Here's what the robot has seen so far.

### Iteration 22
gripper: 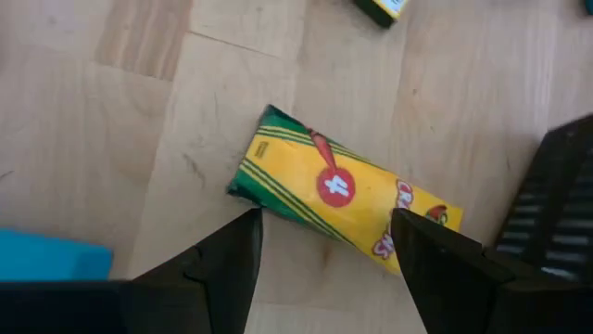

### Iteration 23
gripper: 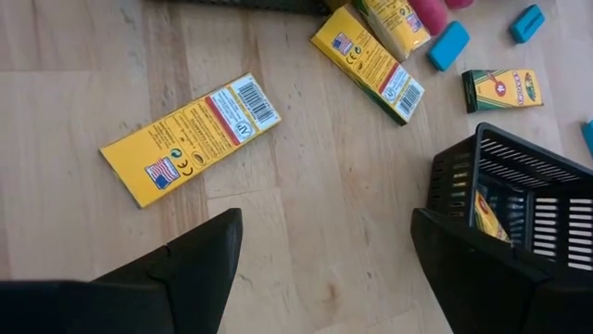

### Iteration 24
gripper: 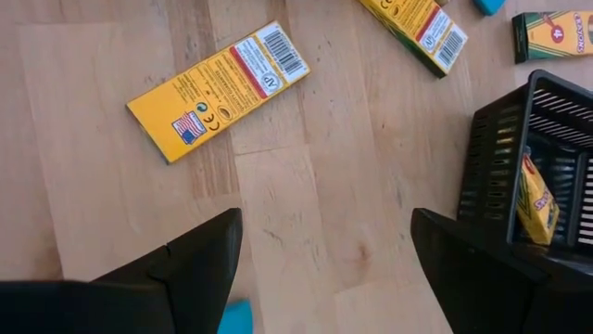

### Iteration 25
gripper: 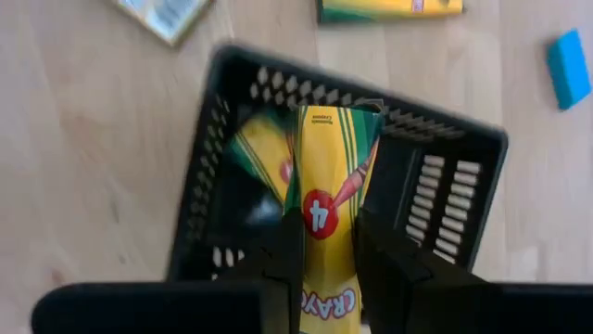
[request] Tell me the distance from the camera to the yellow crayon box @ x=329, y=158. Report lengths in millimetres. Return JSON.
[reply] {"value_mm": 90}
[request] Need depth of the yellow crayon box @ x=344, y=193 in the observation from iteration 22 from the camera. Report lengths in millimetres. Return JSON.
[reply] {"value_mm": 111}
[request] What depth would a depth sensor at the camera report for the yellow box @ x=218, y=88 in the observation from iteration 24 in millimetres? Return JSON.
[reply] {"value_mm": 166}
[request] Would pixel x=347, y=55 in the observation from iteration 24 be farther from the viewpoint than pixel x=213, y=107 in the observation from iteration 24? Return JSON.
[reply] {"value": true}
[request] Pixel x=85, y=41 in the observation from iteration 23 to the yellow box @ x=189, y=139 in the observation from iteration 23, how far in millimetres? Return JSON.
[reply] {"value_mm": 77}
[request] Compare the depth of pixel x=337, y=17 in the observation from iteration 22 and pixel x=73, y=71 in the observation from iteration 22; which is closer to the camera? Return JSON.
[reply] {"value": "pixel x=73, y=71 in the observation from iteration 22"}
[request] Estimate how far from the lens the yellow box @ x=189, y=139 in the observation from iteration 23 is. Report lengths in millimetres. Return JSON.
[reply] {"value_mm": 173}
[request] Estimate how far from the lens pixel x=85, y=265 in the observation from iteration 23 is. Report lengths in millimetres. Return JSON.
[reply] {"value_mm": 154}
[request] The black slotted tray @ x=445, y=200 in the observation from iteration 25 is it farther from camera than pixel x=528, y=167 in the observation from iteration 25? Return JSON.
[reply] {"value": false}
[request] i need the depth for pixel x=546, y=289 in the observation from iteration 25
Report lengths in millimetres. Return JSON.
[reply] {"value_mm": 35}
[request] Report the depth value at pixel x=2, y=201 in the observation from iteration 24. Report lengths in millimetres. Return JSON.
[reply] {"value_mm": 142}
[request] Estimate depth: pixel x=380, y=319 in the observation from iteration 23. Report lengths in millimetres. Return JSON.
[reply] {"value_mm": 225}
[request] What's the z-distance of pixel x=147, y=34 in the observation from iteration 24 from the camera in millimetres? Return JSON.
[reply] {"value_mm": 163}
